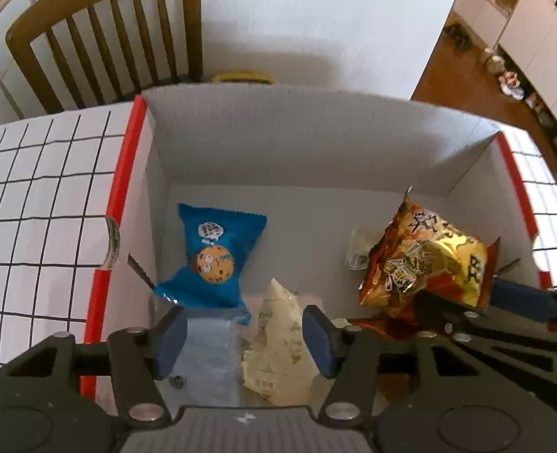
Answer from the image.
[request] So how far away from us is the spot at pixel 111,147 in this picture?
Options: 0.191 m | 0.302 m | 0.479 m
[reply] 0.302 m
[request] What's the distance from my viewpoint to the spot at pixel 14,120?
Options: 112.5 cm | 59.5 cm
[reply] 59.5 cm
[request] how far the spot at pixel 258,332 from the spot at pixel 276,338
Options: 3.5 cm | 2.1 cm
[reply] 2.1 cm
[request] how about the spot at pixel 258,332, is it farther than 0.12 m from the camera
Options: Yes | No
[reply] Yes
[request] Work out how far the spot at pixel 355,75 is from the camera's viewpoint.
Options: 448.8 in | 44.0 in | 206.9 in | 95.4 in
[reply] 44.0 in
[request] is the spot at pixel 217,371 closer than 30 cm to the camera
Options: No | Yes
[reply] Yes
